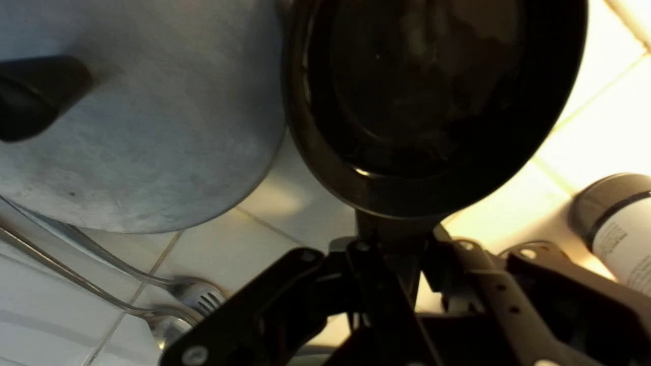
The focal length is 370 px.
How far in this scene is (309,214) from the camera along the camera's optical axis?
0.200m

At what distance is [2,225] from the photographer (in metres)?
0.201

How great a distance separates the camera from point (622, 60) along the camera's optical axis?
0.157 meters

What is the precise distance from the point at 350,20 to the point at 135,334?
244 millimetres

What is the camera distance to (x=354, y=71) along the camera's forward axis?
142mm

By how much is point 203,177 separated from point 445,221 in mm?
128

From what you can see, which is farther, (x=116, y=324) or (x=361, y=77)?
(x=116, y=324)

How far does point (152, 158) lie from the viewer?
5.85 inches

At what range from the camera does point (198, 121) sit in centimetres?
13.9

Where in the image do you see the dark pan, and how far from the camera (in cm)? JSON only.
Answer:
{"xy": [432, 106], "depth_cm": 14.7}

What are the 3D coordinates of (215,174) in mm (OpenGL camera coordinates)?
(-46, 5, -153)

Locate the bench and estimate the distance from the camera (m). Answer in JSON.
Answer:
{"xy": [611, 129], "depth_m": 0.174}

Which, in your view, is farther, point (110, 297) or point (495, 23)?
point (110, 297)

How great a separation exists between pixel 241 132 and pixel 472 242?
94mm

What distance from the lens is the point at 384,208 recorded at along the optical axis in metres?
0.137

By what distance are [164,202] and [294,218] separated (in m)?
0.067

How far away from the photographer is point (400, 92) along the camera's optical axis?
146mm

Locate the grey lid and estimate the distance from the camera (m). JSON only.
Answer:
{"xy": [187, 137], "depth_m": 0.143}

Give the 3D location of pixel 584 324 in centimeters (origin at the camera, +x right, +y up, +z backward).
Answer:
(7.1, -3.8, -10.3)

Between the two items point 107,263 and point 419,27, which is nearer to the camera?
point 419,27
